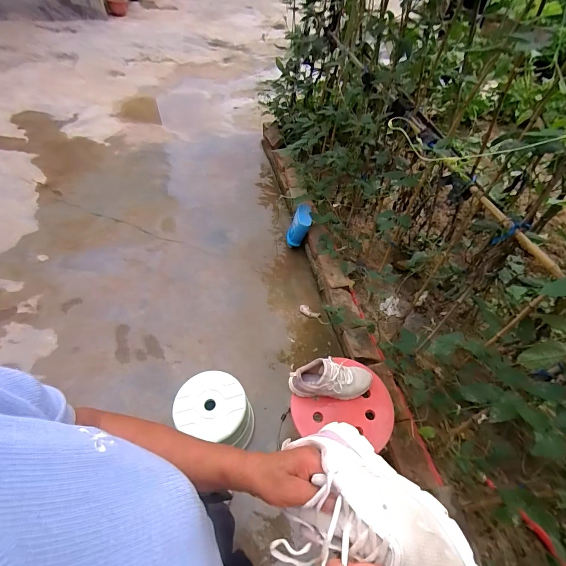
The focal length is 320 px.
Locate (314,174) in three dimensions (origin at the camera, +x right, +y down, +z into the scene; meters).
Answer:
(0.177, -0.613, 1.810)

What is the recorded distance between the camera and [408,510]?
0.317 metres

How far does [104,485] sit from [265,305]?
1.410m

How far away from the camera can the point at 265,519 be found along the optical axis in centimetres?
115.9

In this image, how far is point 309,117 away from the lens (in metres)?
1.632

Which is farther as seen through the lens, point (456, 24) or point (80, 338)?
point (80, 338)

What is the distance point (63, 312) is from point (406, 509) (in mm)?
1739

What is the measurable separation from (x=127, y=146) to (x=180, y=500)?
2669mm

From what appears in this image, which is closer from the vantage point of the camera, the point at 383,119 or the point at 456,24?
the point at 456,24

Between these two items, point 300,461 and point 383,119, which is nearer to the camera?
point 300,461

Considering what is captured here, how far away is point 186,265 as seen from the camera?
177.8 centimetres

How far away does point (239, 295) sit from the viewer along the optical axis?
5.529 feet

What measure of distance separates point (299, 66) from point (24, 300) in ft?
6.787

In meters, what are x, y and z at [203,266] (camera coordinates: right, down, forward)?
(-0.439, -0.092, 1.776)

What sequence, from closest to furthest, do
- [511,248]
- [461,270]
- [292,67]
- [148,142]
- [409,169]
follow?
[511,248] < [409,169] < [461,270] < [292,67] < [148,142]

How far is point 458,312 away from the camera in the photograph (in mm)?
1581

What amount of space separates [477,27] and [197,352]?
158.7 centimetres

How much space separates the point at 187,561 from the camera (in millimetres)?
258

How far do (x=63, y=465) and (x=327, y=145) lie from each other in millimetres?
1937

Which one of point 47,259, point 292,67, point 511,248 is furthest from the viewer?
point 292,67

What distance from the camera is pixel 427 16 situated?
3.535 ft

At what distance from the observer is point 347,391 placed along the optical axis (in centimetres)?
94.7

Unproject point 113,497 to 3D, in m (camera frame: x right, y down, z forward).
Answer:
(-0.128, 0.162, 0.243)
